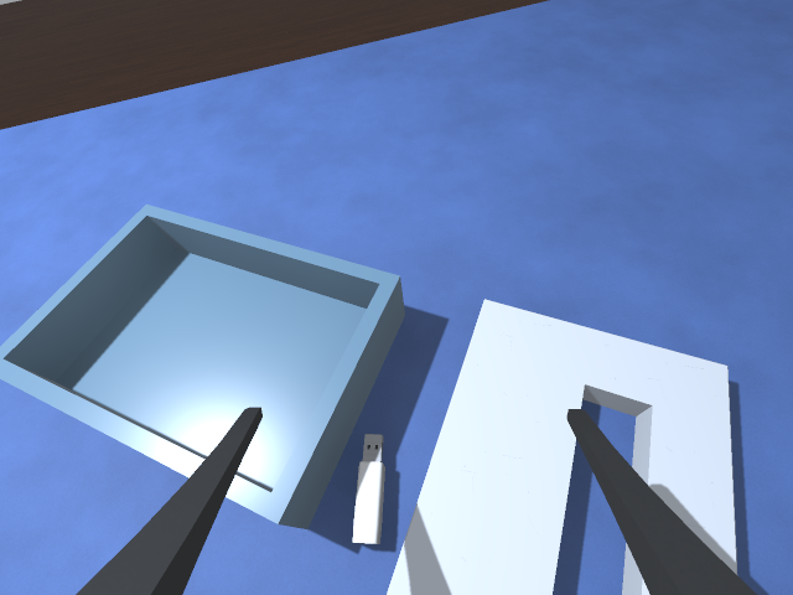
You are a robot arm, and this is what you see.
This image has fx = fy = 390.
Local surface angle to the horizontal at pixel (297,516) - 90°
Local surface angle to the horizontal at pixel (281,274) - 90°
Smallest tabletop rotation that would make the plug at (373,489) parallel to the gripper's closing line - 88°
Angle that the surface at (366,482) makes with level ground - 1°
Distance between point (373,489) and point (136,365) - 144 mm
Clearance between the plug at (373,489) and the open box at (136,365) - 9 mm
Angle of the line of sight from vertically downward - 34°
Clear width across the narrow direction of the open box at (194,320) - 97 mm
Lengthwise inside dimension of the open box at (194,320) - 151 mm
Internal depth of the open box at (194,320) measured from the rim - 30 mm
